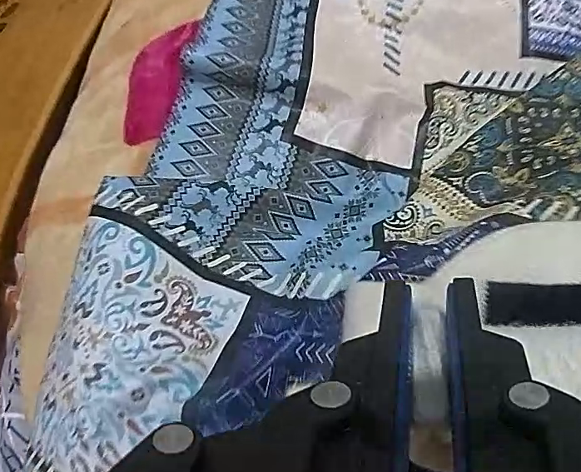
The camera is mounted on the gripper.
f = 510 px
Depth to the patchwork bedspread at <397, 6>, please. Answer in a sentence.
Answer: Along the camera's viewing axis, the patchwork bedspread at <397, 6> is 37.0 centimetres out.
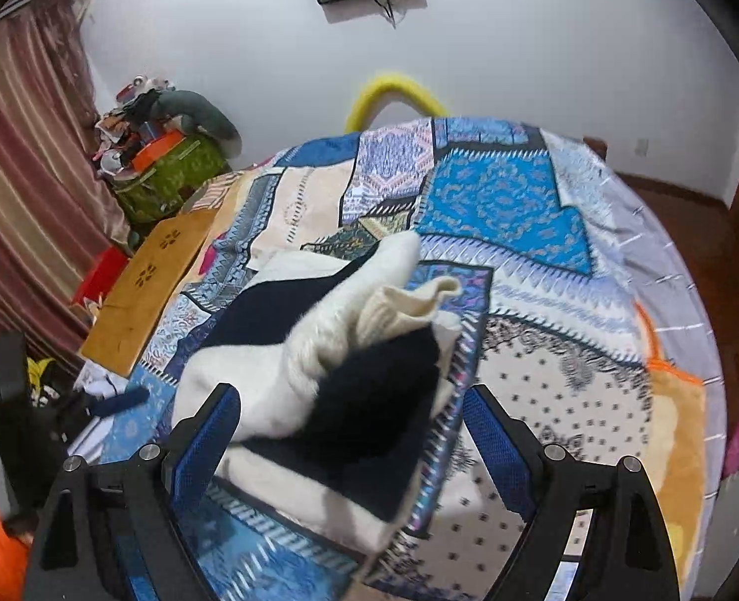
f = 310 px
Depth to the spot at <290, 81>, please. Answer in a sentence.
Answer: Along the camera's viewing axis, the spot at <290, 81> is 114.0 centimetres out.
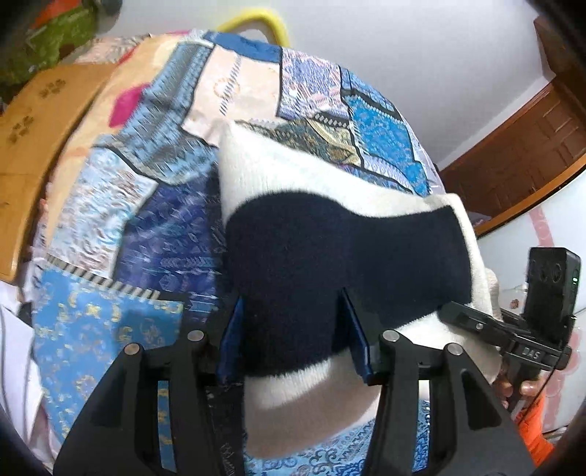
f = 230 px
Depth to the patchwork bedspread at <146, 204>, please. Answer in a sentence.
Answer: Along the camera's viewing axis, the patchwork bedspread at <146, 204> is 19.2 centimetres out.
